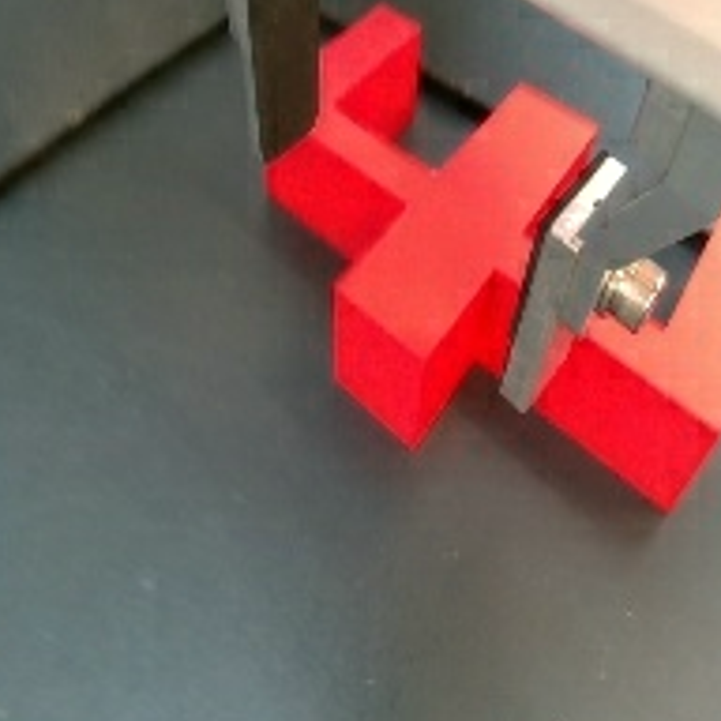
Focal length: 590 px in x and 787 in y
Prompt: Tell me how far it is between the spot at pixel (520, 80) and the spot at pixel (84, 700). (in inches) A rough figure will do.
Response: Approximately 8 inches.

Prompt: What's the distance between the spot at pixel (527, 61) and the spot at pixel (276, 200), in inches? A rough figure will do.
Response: approx 4 inches

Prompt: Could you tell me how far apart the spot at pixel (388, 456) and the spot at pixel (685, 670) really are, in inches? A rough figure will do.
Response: About 3 inches, straight-line.

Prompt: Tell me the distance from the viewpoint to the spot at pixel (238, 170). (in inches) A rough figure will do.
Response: 9 inches or so.

